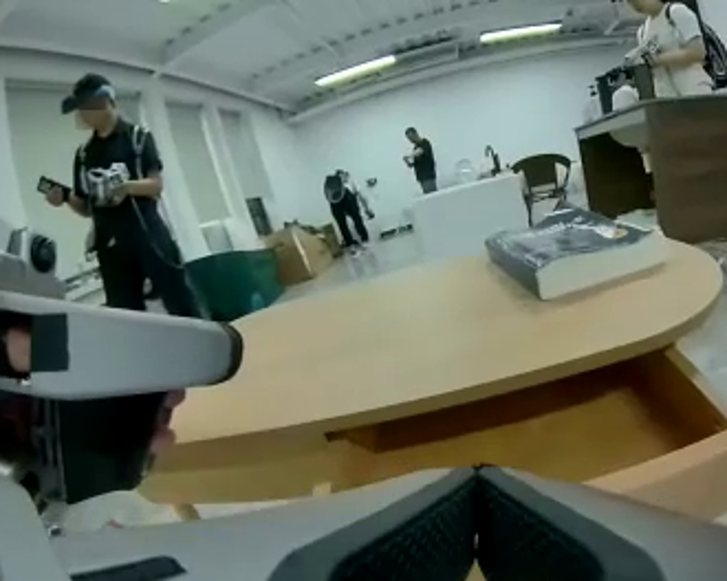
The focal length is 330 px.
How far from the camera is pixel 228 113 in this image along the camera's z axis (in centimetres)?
434.2

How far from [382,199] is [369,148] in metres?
0.795

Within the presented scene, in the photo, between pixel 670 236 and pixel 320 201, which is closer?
pixel 670 236

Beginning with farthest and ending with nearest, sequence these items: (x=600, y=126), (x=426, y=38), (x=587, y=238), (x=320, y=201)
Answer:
(x=320, y=201) > (x=426, y=38) > (x=600, y=126) > (x=587, y=238)

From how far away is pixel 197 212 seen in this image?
12.394 feet

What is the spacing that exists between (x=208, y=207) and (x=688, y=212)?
14.317 ft

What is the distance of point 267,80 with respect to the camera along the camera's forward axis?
4.262 m

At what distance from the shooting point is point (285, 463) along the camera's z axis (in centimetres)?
33.8

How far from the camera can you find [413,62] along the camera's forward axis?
428.3 centimetres

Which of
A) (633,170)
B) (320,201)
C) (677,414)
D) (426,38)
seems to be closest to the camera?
(677,414)

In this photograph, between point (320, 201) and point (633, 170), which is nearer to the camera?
point (633, 170)

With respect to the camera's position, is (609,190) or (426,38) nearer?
(609,190)

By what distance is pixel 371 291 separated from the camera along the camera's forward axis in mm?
641

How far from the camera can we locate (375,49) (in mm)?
3876

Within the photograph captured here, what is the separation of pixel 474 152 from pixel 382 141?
1.398 metres

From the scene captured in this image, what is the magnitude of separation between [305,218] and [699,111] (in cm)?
513.1

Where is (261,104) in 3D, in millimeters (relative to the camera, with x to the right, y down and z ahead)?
(-1633, -2689, 4745)

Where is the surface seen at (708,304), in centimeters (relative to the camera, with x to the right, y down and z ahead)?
(29.7, 1.1, 18.6)

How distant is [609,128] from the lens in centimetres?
103.9

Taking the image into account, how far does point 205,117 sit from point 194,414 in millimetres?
4535

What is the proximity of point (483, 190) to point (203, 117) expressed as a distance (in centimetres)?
367.2

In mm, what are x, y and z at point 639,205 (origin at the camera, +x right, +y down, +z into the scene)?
(1503, -510, 1384)

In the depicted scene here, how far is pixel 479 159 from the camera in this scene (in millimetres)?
4543
